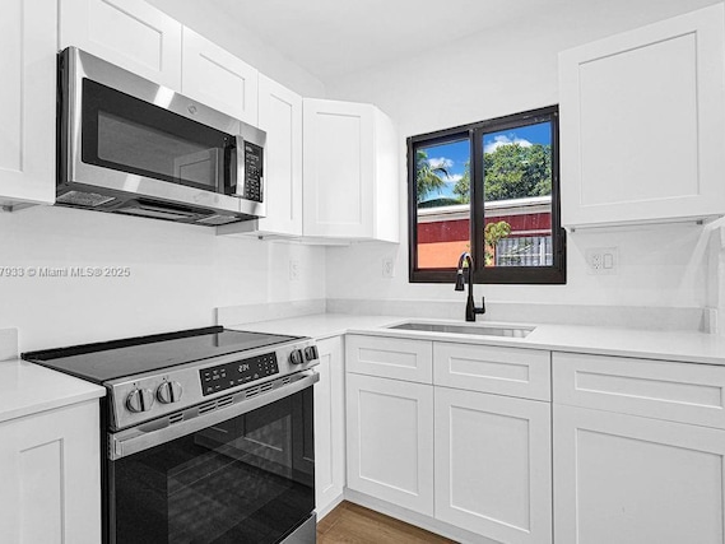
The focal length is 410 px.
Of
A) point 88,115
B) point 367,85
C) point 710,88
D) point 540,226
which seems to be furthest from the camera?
point 367,85

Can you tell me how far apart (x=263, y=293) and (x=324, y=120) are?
107cm

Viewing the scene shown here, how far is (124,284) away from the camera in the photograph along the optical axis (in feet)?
5.78

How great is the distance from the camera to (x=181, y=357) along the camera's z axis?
1415 mm

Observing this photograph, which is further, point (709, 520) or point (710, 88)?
point (710, 88)

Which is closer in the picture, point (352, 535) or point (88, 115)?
point (88, 115)

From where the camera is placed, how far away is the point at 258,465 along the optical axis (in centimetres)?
149

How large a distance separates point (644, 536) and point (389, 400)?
1065 mm

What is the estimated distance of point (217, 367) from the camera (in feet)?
4.45

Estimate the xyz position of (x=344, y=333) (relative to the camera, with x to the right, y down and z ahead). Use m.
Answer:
(-0.09, 0.31, 2.08)

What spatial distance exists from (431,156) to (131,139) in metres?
1.81

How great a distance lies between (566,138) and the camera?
1794 mm

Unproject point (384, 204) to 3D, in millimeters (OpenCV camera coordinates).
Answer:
(135, -415, 2492)

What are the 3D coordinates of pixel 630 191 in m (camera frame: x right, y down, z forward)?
(1.11, -0.33, 1.67)

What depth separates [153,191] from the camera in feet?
4.75

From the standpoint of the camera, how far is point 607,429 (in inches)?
56.9

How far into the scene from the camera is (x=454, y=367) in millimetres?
1785

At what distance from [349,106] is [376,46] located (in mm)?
520

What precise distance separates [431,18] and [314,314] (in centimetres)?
194

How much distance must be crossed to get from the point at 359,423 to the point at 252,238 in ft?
3.89

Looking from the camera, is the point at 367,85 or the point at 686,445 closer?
the point at 686,445

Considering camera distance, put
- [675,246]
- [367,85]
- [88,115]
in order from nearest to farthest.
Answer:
[88,115] < [675,246] < [367,85]

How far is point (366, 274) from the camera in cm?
281
